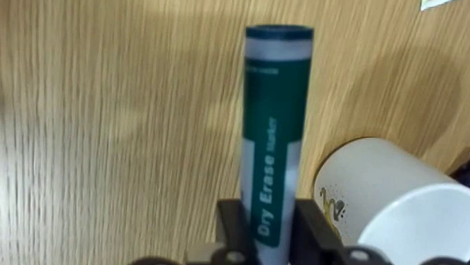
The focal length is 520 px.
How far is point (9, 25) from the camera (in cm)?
30.3
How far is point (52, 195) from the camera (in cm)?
36.7
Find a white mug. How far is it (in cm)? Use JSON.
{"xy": [398, 208], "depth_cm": 32.7}
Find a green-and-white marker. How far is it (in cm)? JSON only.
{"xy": [278, 42], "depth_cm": 13.2}
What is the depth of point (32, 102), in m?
0.33
